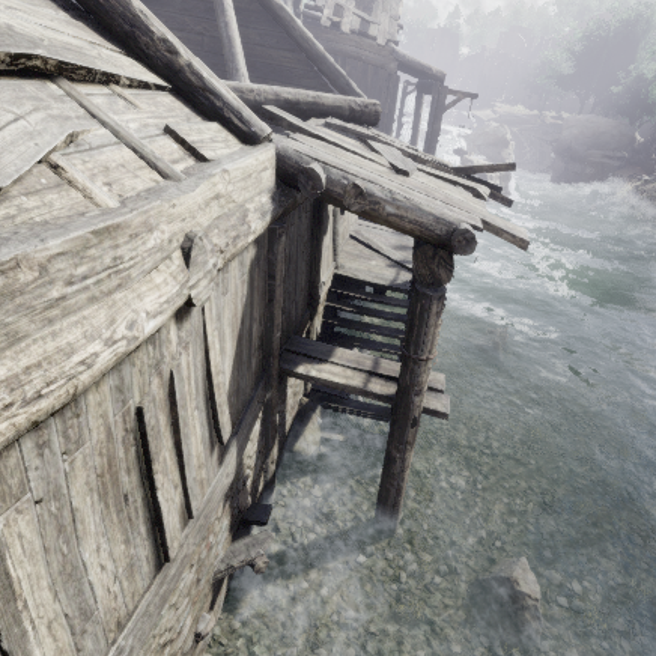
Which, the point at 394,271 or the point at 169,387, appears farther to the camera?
the point at 394,271

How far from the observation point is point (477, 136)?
47394 mm

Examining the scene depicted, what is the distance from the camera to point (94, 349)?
266 centimetres

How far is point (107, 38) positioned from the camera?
5193mm

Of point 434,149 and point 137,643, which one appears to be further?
point 434,149

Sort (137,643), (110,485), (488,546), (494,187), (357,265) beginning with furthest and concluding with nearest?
(357,265) > (494,187) > (488,546) > (137,643) > (110,485)

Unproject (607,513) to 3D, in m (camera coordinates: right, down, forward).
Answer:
(5.61, 3.74, 8.99)

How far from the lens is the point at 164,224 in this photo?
3.51 m

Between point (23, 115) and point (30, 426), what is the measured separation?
1.84 meters

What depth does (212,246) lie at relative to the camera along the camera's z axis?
412 cm

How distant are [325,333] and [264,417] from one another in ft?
12.7

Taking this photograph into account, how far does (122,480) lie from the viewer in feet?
11.0

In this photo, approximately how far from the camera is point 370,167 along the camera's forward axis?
643 cm

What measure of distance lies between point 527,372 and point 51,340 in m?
13.3

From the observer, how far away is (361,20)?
21.9 metres

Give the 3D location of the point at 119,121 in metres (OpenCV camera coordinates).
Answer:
(-1.59, -1.56, 4.03)

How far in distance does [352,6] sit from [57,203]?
915 inches

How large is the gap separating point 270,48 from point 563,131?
4472 cm

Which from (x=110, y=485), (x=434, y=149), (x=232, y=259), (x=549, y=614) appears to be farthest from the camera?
(x=434, y=149)

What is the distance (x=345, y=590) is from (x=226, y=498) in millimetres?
2684

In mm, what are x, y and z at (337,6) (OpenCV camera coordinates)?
(515, -13435, 22100)

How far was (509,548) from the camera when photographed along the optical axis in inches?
315

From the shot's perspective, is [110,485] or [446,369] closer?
[110,485]
